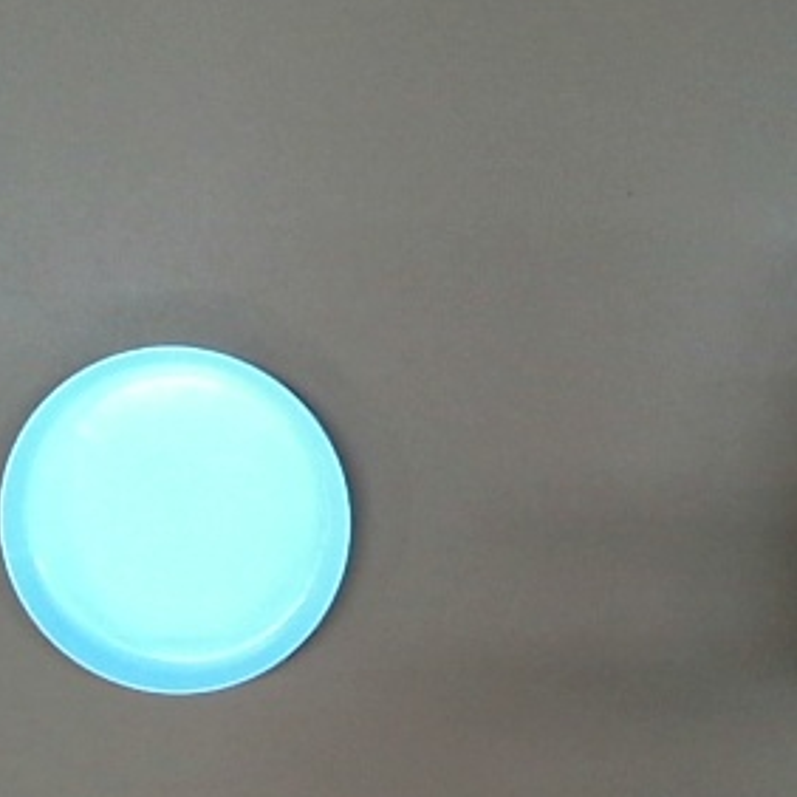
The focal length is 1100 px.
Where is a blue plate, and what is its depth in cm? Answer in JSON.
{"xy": [173, 490], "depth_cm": 59.2}
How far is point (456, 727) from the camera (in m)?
0.619
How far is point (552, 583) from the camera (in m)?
0.609
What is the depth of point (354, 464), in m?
0.596
